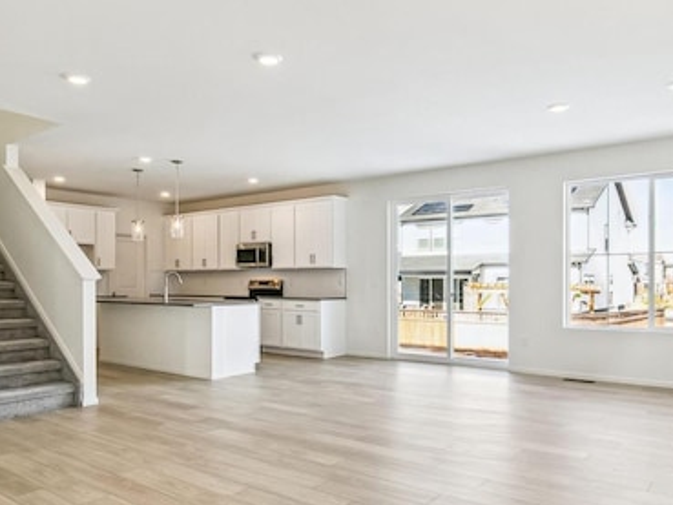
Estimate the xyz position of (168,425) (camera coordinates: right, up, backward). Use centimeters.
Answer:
(-132, -136, -433)

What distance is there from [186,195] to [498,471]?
7915 mm

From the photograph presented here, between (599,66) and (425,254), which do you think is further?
(425,254)

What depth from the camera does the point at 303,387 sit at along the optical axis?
5921 millimetres

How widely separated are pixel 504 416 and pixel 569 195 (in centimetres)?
317

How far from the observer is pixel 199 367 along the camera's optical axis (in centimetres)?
642

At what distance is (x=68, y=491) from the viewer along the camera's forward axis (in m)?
2.98

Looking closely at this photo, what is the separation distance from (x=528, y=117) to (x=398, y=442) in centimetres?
314

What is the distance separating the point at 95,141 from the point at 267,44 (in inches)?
131

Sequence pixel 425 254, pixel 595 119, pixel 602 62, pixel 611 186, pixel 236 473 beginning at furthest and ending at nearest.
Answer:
1. pixel 425 254
2. pixel 611 186
3. pixel 595 119
4. pixel 602 62
5. pixel 236 473

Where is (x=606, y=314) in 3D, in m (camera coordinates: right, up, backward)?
(3.08, -0.71, -6.35)

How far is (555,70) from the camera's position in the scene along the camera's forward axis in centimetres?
397

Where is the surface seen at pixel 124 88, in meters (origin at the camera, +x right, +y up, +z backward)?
(-1.66, 1.29, -4.42)

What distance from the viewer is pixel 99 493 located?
295 centimetres

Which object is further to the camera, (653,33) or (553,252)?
(553,252)

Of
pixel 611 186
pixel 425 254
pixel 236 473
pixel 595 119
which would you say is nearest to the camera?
pixel 236 473

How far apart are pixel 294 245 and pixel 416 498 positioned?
20.2 feet

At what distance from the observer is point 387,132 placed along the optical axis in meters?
5.67

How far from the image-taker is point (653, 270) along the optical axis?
6065 mm

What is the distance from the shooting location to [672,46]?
3589 millimetres

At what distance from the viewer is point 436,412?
4.74 m

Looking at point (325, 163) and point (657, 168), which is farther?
point (325, 163)

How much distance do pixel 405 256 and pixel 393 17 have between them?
5.12 metres
